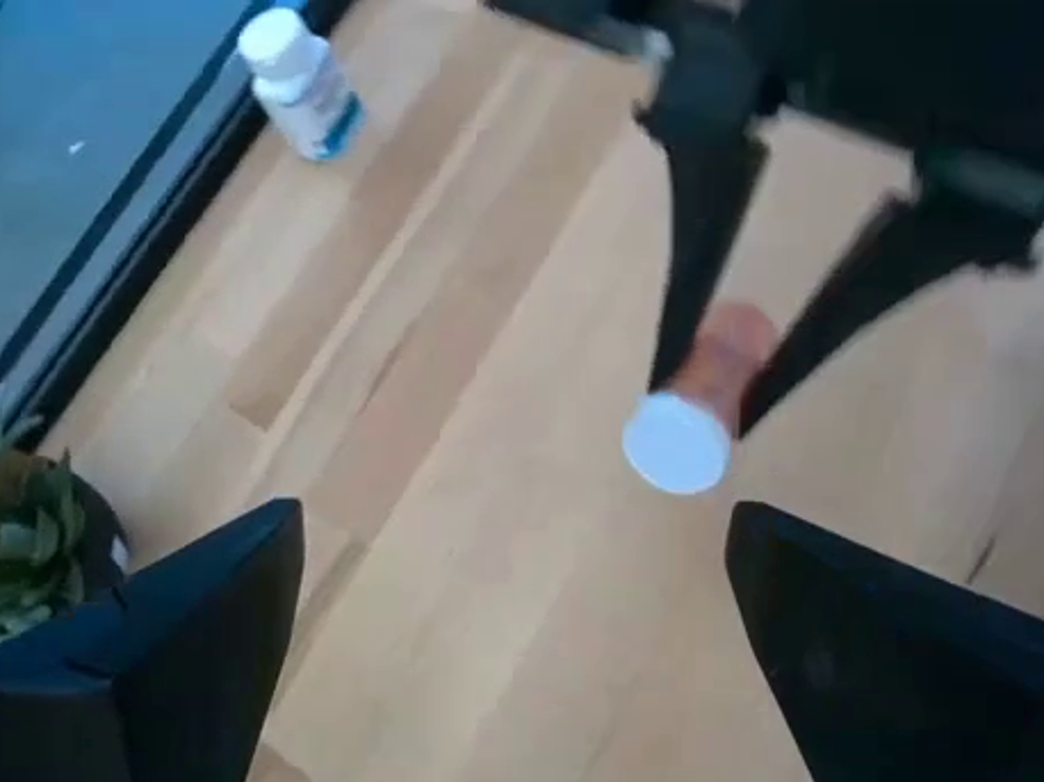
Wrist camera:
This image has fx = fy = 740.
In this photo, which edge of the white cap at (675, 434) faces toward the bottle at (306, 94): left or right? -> left
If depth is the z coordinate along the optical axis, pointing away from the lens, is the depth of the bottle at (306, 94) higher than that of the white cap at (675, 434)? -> yes
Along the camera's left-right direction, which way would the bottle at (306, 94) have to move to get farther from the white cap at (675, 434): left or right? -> left
